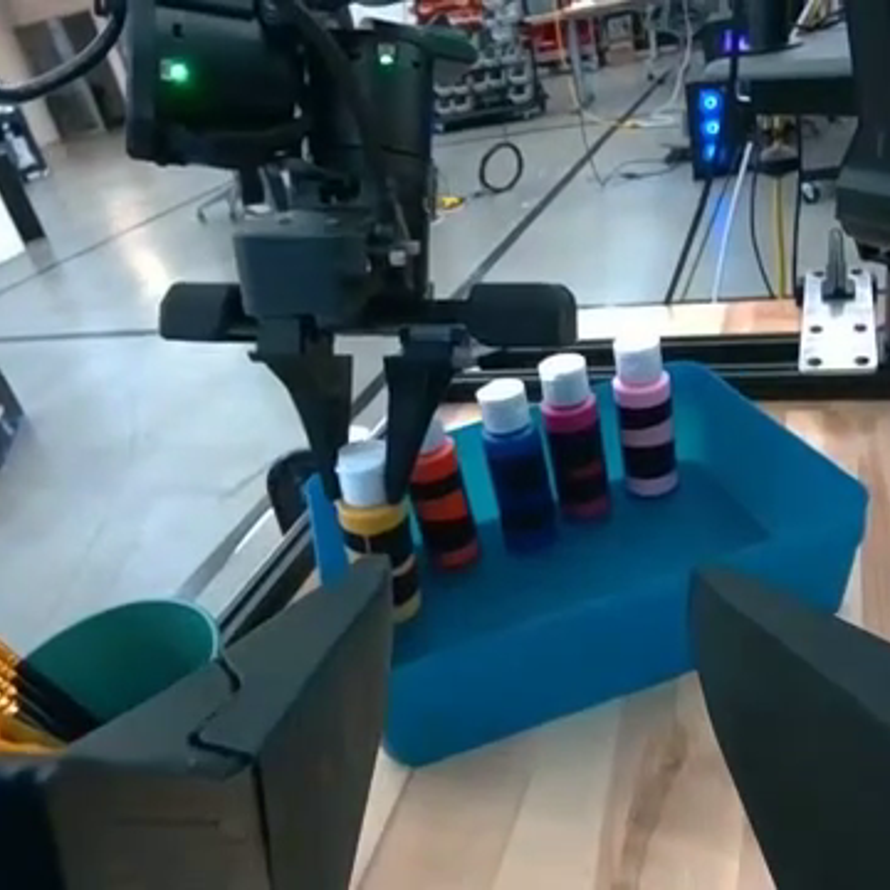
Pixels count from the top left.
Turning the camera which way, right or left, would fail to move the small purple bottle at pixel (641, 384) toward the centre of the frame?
left
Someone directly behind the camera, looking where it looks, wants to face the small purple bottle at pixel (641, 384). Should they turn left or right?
right
